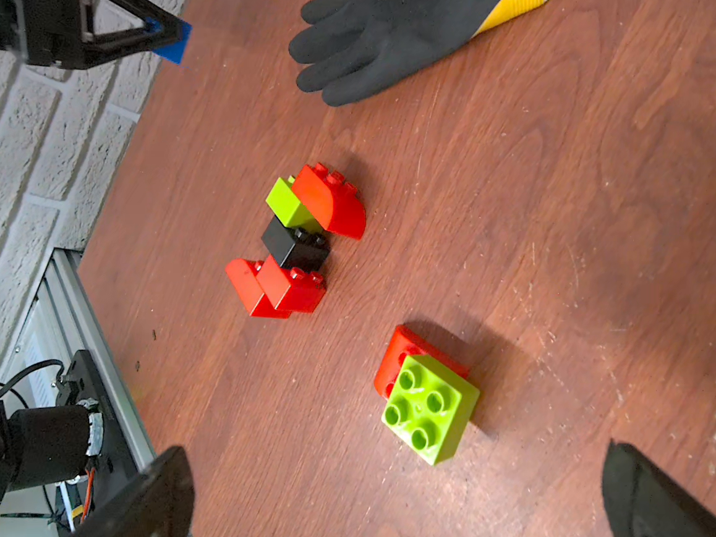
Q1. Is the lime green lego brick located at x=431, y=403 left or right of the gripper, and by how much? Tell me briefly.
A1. Maybe 0.5 in right.

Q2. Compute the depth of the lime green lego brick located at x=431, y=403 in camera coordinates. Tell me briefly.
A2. 7.1 in from the camera.

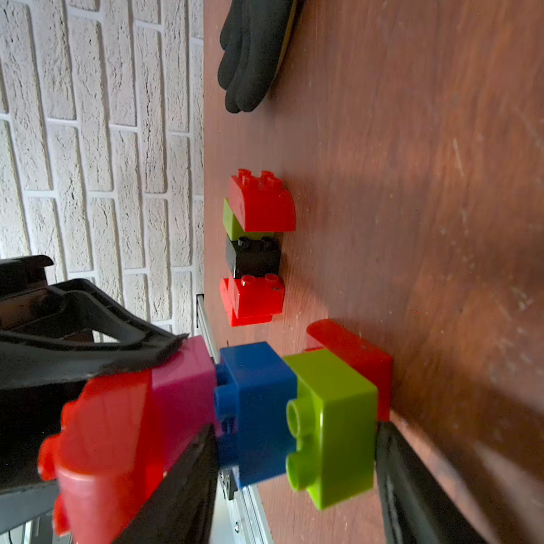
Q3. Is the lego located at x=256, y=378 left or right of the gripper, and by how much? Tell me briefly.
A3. Maybe 0.6 in left.

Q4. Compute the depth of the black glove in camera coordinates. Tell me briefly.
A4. 6.5 in from the camera.

